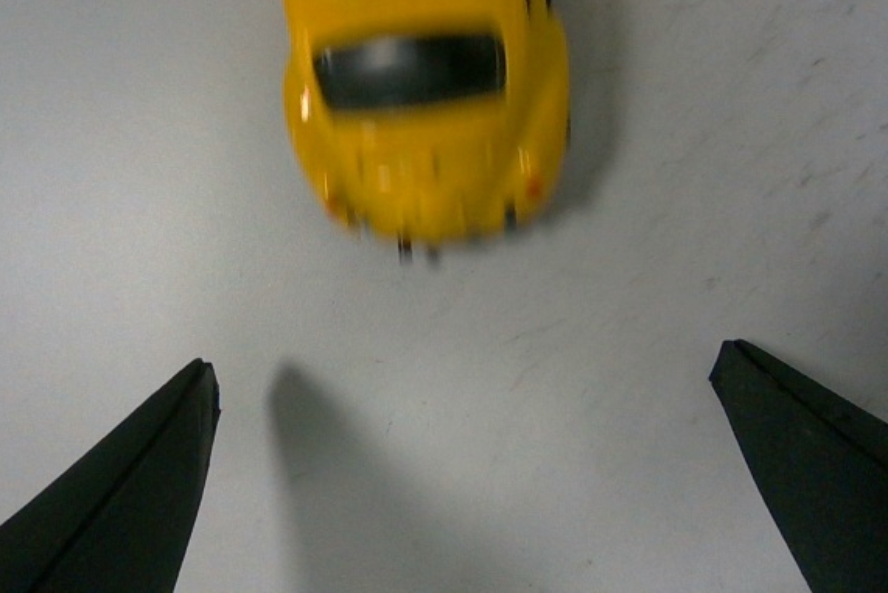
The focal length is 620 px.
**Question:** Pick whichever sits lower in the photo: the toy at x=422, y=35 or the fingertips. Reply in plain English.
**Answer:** The fingertips are lower in the photo.

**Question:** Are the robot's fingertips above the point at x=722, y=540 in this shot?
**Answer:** Yes.

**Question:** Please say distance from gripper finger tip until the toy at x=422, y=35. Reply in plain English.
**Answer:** The distance from the fingertips to the toy at x=422, y=35 is 52 mm.

